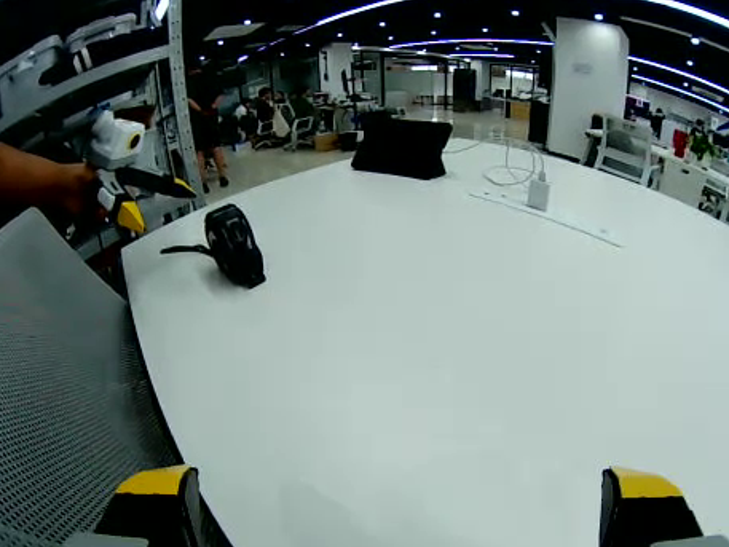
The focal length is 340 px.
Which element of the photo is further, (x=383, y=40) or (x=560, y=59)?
(x=383, y=40)

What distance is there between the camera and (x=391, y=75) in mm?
5619

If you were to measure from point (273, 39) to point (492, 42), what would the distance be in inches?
165.39

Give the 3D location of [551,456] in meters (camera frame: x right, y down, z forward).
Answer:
(0.124, 0.119, 0.176)

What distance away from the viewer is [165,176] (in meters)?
0.458

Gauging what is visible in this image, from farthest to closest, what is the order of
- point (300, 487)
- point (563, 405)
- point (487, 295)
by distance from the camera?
point (487, 295) → point (563, 405) → point (300, 487)

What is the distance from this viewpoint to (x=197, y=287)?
40.3cm

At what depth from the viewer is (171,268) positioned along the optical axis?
46.1cm

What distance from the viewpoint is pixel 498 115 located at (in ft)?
17.983

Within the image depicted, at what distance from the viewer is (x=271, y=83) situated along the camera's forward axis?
18.346ft

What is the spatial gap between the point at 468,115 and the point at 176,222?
591.9 cm

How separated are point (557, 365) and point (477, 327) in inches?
3.22

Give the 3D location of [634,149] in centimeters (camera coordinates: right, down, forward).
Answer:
(237.5, -123.3, 219.7)

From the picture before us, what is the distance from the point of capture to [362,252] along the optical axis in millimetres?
435

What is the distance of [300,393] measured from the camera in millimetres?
248

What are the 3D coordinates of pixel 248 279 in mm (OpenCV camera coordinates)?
(-137, 5, 384)

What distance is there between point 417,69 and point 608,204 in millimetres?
6344

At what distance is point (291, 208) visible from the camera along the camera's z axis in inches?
24.26

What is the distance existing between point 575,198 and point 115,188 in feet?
2.664

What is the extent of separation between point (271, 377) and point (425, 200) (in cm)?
43.9

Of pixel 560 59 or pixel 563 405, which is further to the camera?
pixel 560 59

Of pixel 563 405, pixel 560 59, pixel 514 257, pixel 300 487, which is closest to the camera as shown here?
pixel 300 487
